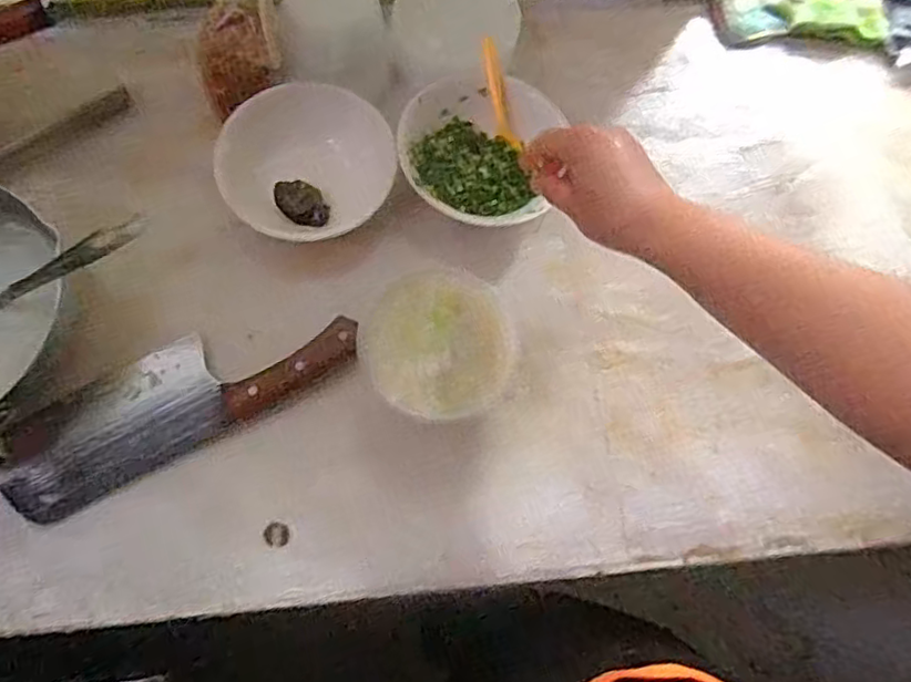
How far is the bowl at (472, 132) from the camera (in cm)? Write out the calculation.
Opposite edges: (427, 87), (546, 211)
True span ≈ 14.6 cm
Span in pixels = √((546 − 427)² + (211 − 87)²) = 172 px
Focal length ≈ 680 px
Distance = focal length × true span ÷ span in pixels = 680 × 14.6 ÷ 172 = 57.7 cm
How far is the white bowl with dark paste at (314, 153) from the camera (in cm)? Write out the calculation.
Opposite edges: (213, 162), (397, 162)
True span ≈ 15.4 cm
Span in pixels = 397 − 213 = 184 px
Distance = focal length × true span ÷ span in pixels = 680 × 15.4 ÷ 184 = 56.9 cm
